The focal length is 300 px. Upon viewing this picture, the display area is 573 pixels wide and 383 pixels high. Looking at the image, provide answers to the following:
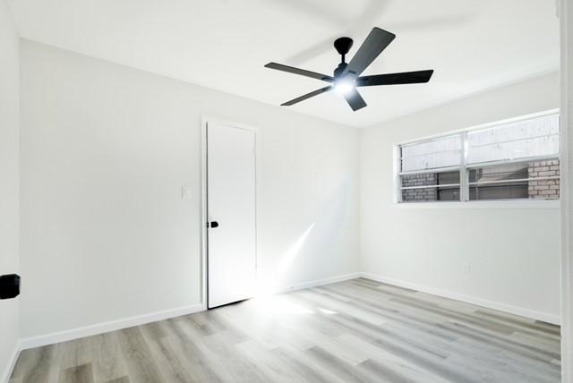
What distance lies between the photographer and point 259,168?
394cm

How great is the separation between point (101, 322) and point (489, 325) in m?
3.76

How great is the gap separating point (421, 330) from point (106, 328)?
2962mm

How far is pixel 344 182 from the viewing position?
4.91 meters

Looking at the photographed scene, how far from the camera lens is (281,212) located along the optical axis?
13.7ft

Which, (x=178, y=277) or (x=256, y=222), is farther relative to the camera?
(x=256, y=222)

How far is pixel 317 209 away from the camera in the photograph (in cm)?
456

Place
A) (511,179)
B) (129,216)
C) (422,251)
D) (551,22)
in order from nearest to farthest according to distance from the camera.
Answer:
1. (551,22)
2. (129,216)
3. (511,179)
4. (422,251)

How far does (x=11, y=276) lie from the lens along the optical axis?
1.08 m

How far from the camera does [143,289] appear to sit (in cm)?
300

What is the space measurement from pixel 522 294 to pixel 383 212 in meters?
1.98

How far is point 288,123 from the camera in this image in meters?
4.27

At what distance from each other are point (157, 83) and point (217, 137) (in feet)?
2.74

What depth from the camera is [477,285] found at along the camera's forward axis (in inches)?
142

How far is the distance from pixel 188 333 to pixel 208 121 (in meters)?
2.26

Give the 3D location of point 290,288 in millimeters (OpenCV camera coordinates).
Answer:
(57, 1365, 4184)

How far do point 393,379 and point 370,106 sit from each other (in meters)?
3.22

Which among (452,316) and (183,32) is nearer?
(183,32)

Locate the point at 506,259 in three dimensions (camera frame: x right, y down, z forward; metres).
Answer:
(2.50, 0.77, 3.38)

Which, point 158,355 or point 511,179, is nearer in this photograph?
point 158,355

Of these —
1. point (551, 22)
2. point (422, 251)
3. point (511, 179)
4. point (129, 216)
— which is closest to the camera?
point (551, 22)

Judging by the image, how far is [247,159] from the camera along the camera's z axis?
12.5 feet

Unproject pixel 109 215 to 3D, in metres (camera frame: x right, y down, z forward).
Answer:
(-1.69, 0.23, 2.84)
